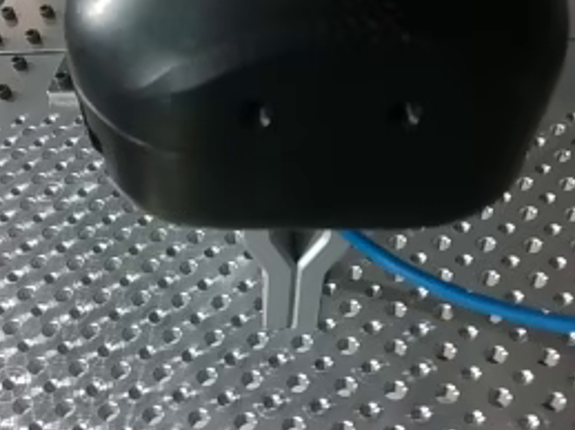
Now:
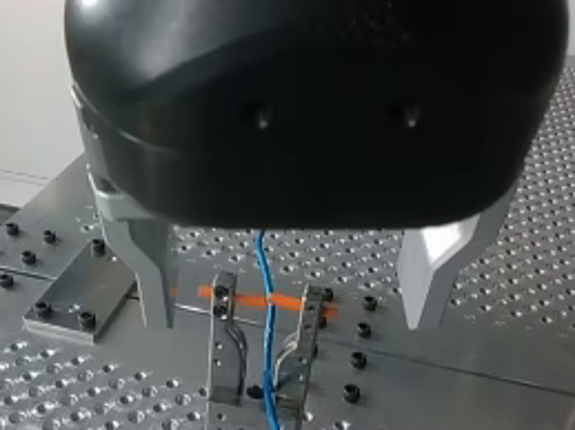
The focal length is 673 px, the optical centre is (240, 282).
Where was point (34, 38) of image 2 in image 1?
out of view
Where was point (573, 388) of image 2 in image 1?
out of view
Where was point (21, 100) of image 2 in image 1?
out of view
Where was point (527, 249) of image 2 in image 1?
out of view
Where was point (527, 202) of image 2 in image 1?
out of view
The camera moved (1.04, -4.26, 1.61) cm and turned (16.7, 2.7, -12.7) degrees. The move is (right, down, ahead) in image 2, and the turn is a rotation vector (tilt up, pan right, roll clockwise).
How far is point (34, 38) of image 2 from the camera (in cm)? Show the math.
In image 1: out of view, so can't triangulate
Depth by eye ~ 169.1 cm
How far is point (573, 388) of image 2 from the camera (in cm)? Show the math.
In image 1: out of view, so can't triangulate
Depth by eye ~ 40.8 cm
